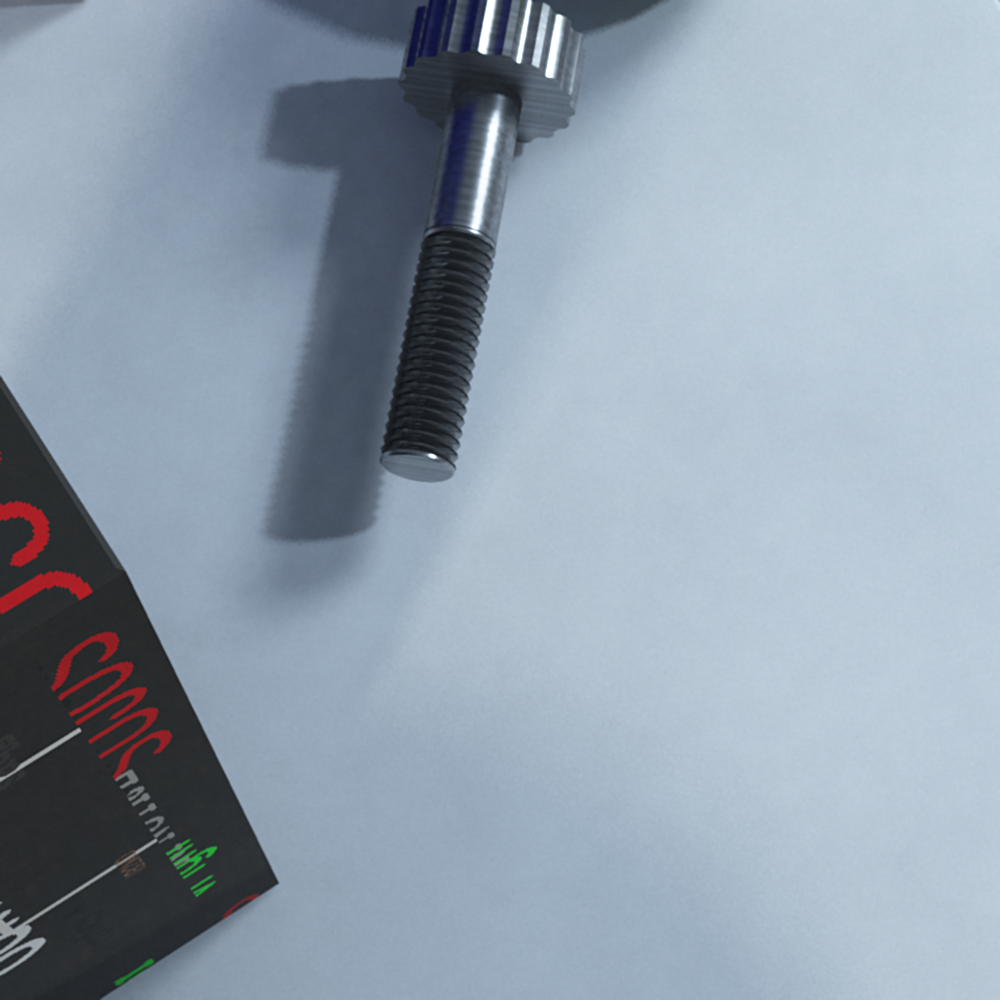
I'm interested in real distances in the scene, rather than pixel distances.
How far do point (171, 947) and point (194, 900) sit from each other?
2.6cm

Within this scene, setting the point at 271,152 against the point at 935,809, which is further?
the point at 271,152

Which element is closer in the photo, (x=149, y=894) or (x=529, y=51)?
(x=149, y=894)

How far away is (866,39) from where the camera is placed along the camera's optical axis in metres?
0.523

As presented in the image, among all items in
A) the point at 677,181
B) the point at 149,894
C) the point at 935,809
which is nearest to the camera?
the point at 149,894

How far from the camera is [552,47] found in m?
0.486

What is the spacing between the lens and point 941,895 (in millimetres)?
457

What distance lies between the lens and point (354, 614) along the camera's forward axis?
1.566 ft

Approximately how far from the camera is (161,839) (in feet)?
1.243

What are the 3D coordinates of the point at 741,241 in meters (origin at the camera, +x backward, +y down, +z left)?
(-0.506, -0.056, -0.053)

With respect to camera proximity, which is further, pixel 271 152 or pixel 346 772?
pixel 271 152

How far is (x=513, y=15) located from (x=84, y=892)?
0.679ft

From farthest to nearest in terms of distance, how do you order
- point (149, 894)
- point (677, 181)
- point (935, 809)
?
point (677, 181) > point (935, 809) > point (149, 894)

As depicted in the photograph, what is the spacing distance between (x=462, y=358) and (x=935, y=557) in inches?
4.20

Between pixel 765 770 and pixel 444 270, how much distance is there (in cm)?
12.1

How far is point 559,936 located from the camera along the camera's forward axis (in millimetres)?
455

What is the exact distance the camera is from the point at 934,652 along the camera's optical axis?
1.556ft

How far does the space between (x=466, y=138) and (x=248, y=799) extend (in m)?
0.144

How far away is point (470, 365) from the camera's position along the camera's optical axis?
47.5 cm

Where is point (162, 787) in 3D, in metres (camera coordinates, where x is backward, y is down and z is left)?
(-0.354, 0.044, 0.052)

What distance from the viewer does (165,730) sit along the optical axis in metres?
0.331

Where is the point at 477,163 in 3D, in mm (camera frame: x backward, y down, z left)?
(-482, -70, 5)

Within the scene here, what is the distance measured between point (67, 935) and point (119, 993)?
0.061 metres
